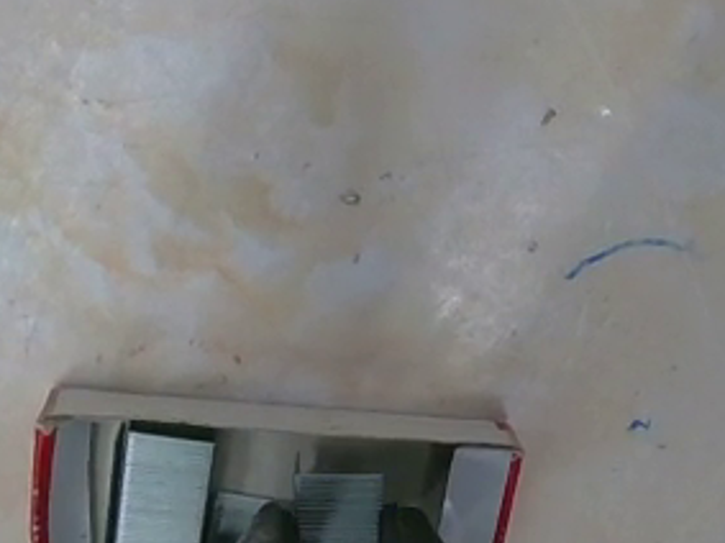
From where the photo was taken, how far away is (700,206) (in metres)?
0.143

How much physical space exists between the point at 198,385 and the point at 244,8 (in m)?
0.052

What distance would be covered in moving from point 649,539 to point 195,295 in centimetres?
8.2

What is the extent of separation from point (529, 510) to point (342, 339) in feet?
0.137

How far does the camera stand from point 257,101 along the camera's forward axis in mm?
135

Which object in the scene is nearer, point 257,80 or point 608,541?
point 257,80

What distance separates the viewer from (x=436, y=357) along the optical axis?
0.147m

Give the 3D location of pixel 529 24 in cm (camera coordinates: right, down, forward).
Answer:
(2.2, -3.2, 13.4)

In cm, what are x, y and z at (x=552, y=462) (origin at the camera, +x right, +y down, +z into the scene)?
(2.9, 3.0, 15.3)

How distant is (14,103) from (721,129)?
0.310 feet

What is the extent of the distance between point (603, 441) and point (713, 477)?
0.020m

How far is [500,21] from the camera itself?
134 mm

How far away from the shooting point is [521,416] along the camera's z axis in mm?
150

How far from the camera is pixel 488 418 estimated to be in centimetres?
15.0

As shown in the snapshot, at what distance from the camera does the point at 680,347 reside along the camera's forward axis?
0.149 m

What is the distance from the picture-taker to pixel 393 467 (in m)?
0.147

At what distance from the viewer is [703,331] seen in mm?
148

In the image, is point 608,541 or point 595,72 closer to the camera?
point 595,72

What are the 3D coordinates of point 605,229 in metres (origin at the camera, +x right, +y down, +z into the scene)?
(0.034, -0.006, 0.143)
